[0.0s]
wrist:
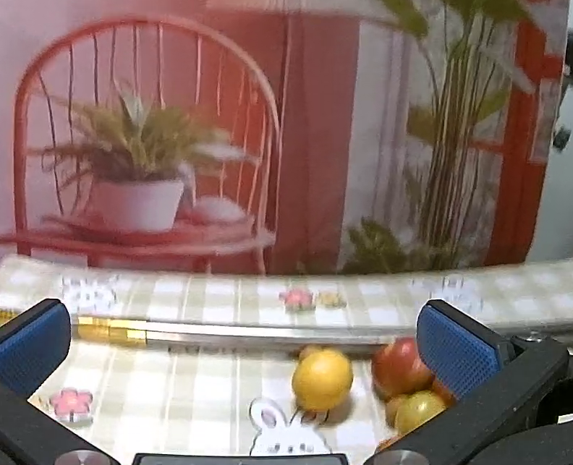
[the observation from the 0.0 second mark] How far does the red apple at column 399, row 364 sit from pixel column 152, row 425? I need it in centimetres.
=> 23.5
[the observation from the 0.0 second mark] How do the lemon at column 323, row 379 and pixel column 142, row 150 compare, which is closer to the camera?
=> lemon at column 323, row 379
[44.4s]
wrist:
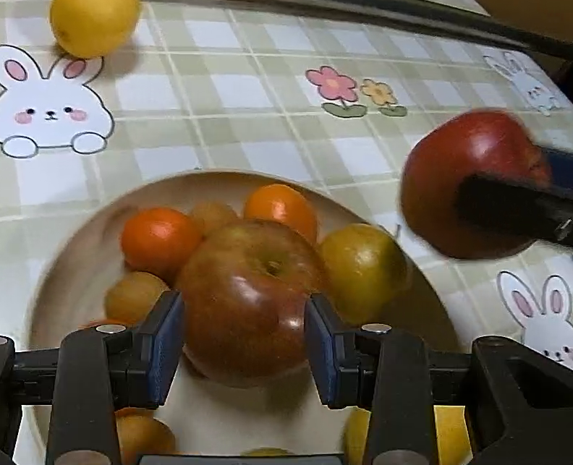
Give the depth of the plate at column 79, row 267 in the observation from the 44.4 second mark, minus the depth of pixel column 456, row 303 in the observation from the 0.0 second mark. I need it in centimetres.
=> -45.9
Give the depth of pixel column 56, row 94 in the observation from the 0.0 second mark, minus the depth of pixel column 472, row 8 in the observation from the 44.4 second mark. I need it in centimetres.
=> 10.9
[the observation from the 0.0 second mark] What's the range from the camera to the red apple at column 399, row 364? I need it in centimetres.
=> 49.6
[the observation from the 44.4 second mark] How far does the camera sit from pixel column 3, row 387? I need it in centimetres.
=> 8.2
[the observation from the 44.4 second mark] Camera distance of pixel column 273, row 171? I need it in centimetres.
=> 31.6
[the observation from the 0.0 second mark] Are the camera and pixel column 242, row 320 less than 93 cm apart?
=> yes
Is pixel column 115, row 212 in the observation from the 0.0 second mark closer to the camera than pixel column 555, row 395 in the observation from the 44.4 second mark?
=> no
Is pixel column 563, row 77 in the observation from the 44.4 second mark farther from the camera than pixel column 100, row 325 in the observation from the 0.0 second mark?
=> yes
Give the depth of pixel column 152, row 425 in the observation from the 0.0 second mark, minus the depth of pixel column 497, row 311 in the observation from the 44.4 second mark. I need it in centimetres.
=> 14.6
